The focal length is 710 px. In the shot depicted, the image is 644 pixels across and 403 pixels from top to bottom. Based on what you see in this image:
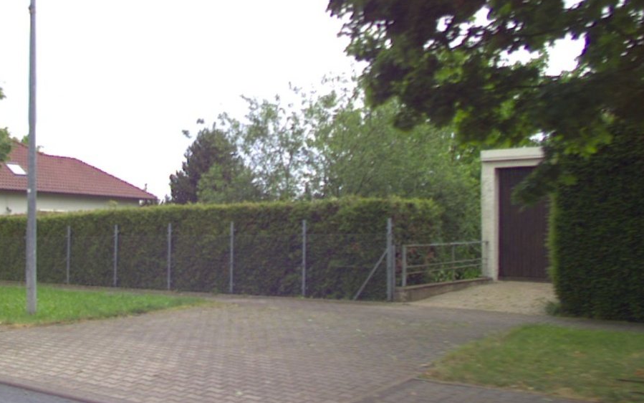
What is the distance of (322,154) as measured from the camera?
17.9m

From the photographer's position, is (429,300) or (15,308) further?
(429,300)

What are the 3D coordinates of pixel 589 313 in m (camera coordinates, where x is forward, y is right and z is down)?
(11.77, 3.88, 1.63)

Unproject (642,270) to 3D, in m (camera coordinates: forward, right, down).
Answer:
(11.27, 4.40, 0.96)

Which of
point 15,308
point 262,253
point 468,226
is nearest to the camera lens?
point 15,308

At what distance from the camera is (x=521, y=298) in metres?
14.1

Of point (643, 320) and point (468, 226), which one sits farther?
point (468, 226)

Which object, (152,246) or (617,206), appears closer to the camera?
(617,206)

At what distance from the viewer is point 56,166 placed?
4002 cm

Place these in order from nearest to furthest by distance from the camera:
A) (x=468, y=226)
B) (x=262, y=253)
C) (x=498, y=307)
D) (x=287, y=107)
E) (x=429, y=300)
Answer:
1. (x=498, y=307)
2. (x=429, y=300)
3. (x=262, y=253)
4. (x=287, y=107)
5. (x=468, y=226)

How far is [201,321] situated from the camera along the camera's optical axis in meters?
10.8

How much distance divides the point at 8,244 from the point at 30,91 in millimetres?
10644

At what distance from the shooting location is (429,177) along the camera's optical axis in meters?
18.9

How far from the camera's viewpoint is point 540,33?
8831 millimetres

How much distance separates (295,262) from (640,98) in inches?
349

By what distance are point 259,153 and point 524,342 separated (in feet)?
40.4

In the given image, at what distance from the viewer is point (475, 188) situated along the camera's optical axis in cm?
1853

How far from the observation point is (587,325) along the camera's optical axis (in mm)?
10211

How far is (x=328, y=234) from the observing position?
14505mm

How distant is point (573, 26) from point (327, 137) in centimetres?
1218

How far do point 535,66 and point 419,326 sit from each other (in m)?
3.95

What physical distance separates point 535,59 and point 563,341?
10.2ft

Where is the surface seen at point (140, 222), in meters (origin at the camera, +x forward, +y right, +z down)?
(17.21, -4.45, 0.51)
